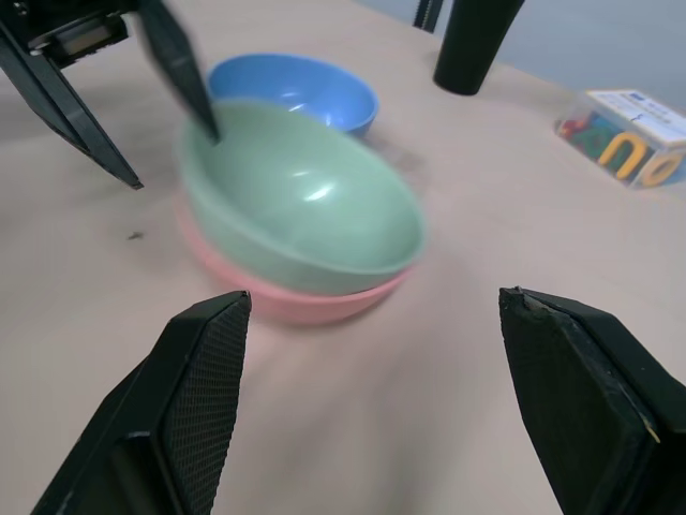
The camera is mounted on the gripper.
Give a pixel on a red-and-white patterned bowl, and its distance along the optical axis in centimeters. Red-and-white patterned bowl not found
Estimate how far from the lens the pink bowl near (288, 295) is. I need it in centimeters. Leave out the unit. 19.4
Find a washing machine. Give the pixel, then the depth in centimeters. Washing machine not visible
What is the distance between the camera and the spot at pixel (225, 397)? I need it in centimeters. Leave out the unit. 8.2
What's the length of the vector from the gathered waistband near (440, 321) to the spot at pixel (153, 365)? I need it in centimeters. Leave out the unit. Not visible
